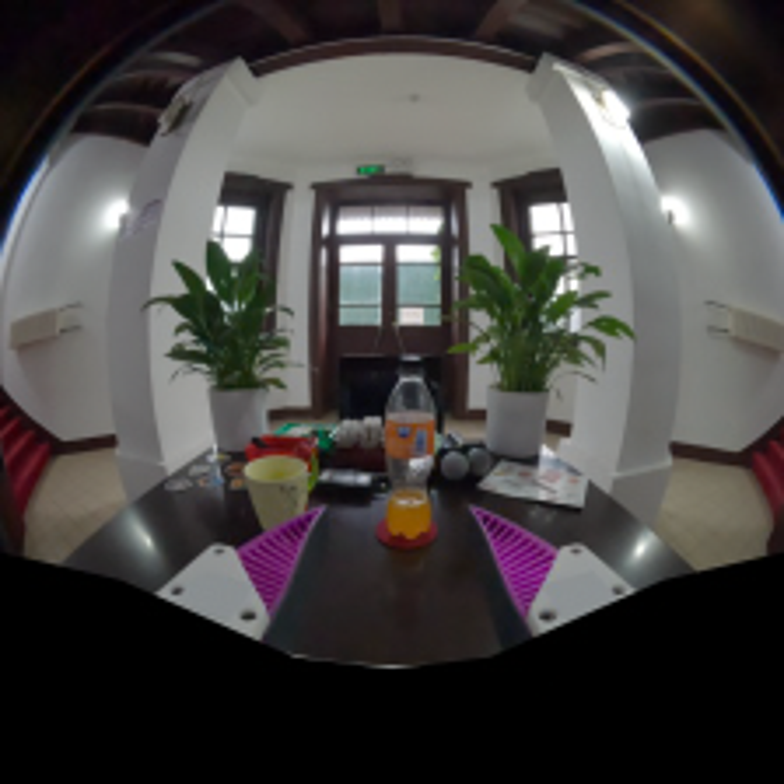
[request] If a card slides sideways across the lens and the cup is still visible after the bottle seen at (x=411, y=428) is hidden, which side did the card come from, left or right?
[reply] right
[request] If I tell a helper to swap the bottle seen at (x=411, y=428) with the cup, in which direction would they carry the cup across the image, right or left?
[reply] right
